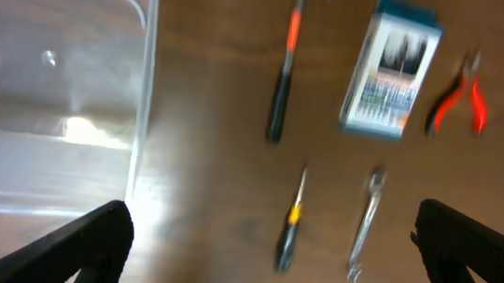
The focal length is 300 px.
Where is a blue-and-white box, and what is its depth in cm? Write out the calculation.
Location: (390, 68)
Edge pixels: (368, 134), (414, 4)
Size in pixels = √((414 − 368)² + (134 − 4)²) = 138 px
True size ≈ 15.2 cm
Depth = focal length × true size / size in pixels = 300 × 15.2 / 138 = 33.0 cm
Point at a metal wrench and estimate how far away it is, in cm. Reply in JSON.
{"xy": [366, 221], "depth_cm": 40.2}
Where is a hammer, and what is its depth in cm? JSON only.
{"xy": [288, 58], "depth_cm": 31.6}
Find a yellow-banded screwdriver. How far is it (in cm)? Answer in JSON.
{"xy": [291, 221], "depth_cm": 37.1}
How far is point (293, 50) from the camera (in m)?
0.32
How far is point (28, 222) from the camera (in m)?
0.32
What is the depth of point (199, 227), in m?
0.36
